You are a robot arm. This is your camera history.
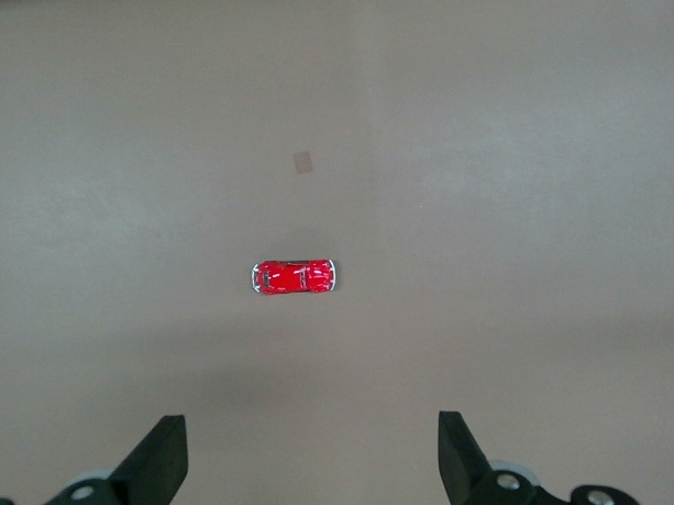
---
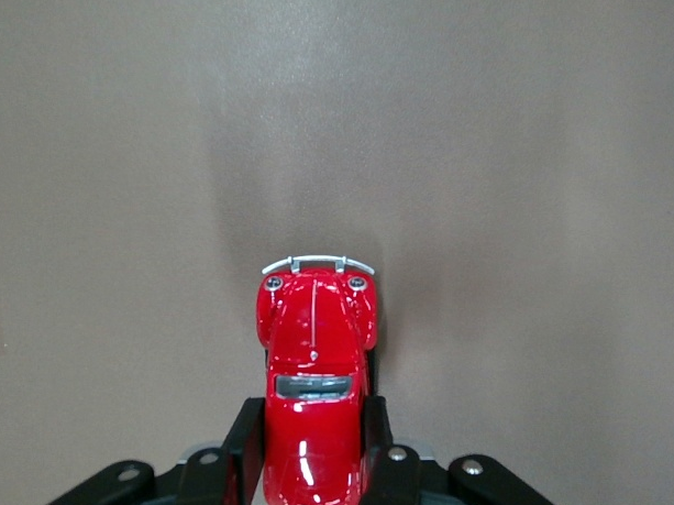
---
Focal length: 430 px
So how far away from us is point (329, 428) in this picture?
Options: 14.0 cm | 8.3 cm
14.0 cm

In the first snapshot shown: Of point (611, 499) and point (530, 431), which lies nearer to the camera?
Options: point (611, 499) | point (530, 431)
point (611, 499)

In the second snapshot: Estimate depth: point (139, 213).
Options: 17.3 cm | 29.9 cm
17.3 cm

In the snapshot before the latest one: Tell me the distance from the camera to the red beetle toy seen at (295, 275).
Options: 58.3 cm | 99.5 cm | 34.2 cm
58.3 cm

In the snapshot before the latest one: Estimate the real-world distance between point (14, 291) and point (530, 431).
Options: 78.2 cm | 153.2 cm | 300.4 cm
78.2 cm

